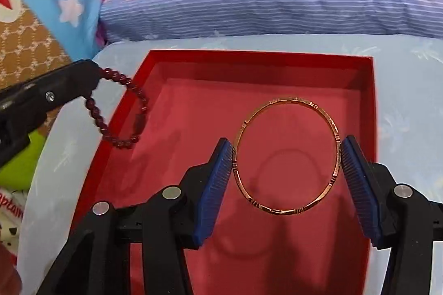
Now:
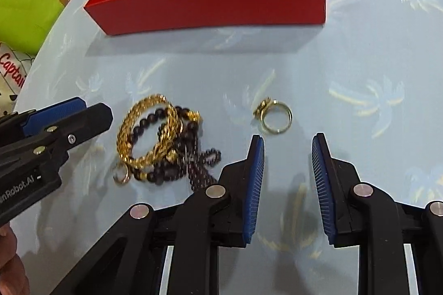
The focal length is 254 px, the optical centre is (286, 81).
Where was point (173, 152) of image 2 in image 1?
out of view
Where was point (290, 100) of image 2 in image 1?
out of view
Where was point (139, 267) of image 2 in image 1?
on the gripper
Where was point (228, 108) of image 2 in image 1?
out of view
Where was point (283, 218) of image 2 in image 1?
out of view
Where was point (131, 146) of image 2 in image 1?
out of view
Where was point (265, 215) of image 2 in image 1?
out of view
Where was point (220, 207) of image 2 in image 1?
on the gripper
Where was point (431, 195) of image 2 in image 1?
out of view
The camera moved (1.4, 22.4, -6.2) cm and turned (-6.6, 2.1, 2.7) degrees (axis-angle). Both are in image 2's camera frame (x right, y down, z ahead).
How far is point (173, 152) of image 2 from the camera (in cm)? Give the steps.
In image 1: out of view, so can't triangulate
Depth by eye ≈ 14.3 cm
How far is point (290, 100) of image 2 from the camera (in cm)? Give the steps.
In image 1: out of view, so can't triangulate
Depth by eye ≈ 16.9 cm
